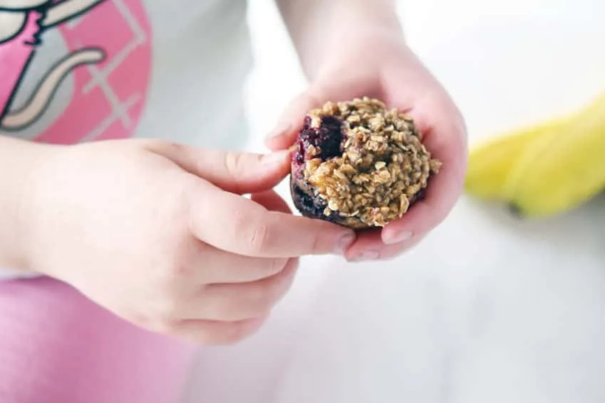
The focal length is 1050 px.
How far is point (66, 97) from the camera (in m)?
0.443
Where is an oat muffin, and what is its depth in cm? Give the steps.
Location: (358, 163)
Opposite edges: (291, 169), (437, 160)
Size in pixels = √((437 − 291)² + (169 − 160)²) = 146 px
True size ≈ 4.8 cm
Depth = focal length × true size ÷ size in pixels = 1050 × 4.8 ÷ 146 = 34.5 cm
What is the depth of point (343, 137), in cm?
34.6
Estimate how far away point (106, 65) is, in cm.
45.3
